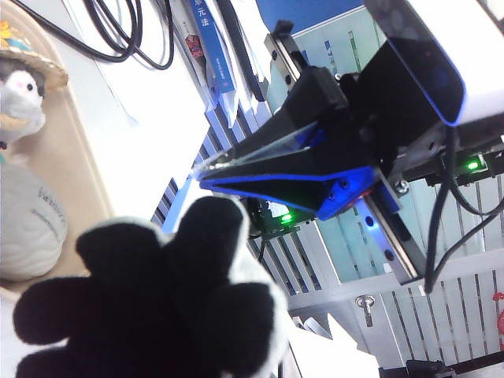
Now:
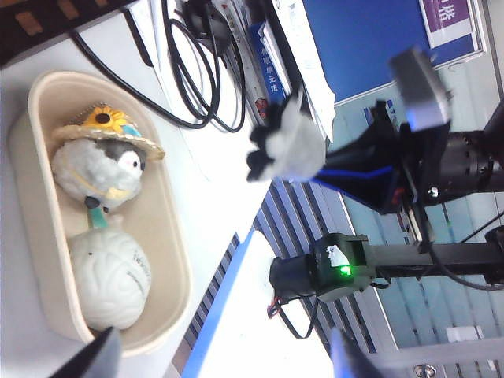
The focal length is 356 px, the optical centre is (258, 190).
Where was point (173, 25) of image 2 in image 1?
out of view
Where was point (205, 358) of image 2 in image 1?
hidden
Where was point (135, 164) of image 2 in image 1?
[29, 87]
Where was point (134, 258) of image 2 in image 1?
[39, 195]
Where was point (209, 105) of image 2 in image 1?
[129, 36]
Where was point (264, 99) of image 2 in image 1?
[195, 36]
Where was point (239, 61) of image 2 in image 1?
out of view
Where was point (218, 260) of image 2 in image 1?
[155, 204]
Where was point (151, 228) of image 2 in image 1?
[64, 167]
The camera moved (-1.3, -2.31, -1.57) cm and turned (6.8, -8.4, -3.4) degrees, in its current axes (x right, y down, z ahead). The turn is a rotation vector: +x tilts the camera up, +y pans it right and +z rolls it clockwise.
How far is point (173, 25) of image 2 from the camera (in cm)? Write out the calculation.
In image 1: out of view, so can't triangulate
Depth ≈ 48.3 cm
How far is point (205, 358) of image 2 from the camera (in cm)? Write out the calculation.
In image 1: hidden, so can't triangulate
Depth ≈ 35.6 cm
